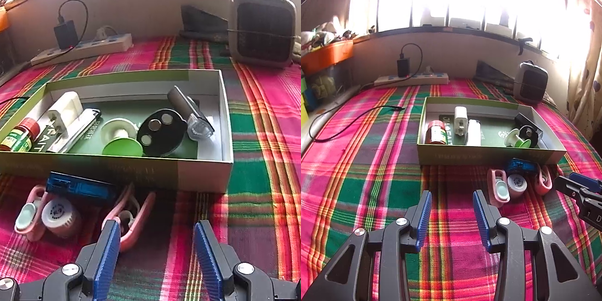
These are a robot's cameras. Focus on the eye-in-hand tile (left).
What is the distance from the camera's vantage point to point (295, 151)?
185 millimetres

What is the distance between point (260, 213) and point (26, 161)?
0.201 m

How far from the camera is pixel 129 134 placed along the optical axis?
195 mm

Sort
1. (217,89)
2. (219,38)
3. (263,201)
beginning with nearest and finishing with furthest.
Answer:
(263,201), (217,89), (219,38)

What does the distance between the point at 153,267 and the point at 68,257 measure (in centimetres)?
6.1

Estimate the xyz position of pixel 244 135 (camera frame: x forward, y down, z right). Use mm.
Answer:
(210, -17, 94)

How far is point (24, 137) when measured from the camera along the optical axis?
214 mm

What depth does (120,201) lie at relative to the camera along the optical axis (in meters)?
0.150

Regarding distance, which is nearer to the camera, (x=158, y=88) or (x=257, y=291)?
(x=257, y=291)

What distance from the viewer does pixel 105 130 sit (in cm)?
19.1

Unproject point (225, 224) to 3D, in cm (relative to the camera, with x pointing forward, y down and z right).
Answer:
(14.4, 5.1, 5.2)

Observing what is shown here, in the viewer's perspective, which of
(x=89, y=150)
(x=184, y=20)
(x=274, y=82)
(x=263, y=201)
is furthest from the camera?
(x=184, y=20)

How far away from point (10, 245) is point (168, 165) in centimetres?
14.7

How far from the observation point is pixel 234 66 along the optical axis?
0.340 metres

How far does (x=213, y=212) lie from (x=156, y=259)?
54 millimetres

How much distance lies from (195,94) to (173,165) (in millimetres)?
143

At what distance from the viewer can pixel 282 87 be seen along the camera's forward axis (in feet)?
0.917

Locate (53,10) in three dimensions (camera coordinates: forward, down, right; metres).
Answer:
(0.495, -0.398, -0.270)

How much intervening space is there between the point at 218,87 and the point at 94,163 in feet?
0.568

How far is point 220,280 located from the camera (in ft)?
0.219

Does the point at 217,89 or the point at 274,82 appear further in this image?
the point at 274,82

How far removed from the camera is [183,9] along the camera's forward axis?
45.2 centimetres

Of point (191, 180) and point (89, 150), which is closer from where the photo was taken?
point (191, 180)
